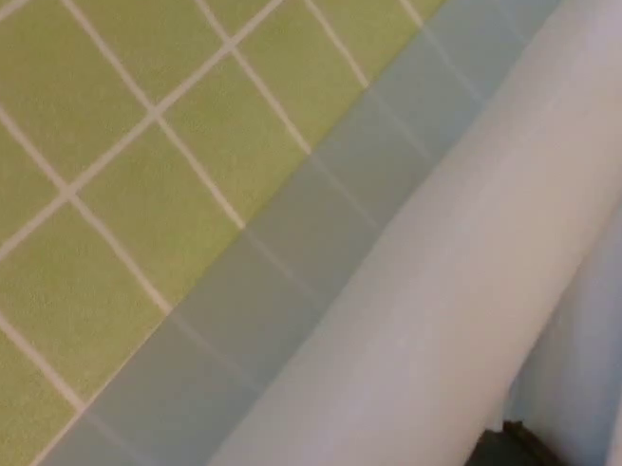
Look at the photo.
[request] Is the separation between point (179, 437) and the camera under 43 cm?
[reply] yes
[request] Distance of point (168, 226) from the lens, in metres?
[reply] The camera is 0.254 m from point (168, 226).
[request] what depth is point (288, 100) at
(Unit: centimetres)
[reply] The camera is 29.2 cm from point (288, 100).
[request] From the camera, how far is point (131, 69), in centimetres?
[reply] About 25.4 cm.
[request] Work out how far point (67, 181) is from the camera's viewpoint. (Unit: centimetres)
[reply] Roughly 23.6 cm.
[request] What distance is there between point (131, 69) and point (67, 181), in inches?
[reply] I'd say 1.6 in.
